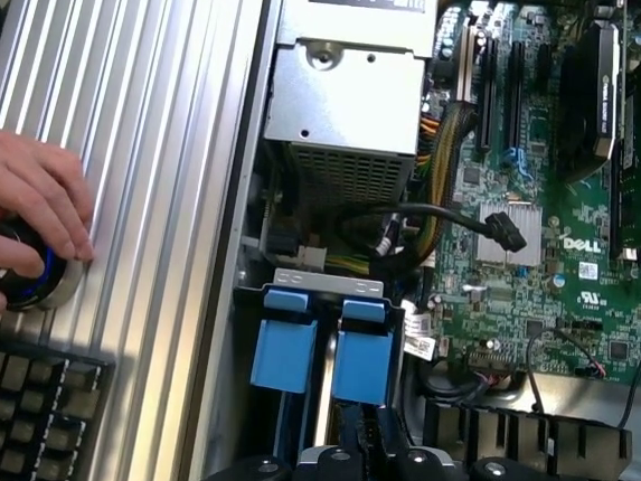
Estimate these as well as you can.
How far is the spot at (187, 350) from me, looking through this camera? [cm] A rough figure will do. About 33 centimetres.
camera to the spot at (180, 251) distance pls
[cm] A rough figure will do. Its depth is about 35 centimetres.
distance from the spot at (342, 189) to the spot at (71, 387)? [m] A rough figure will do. About 0.23 metres, straight-line.
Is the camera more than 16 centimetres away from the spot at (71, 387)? Yes
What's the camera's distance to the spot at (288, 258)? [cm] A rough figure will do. That's 22 centimetres.
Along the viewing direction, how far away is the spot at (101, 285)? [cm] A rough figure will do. Roughly 35 centimetres.
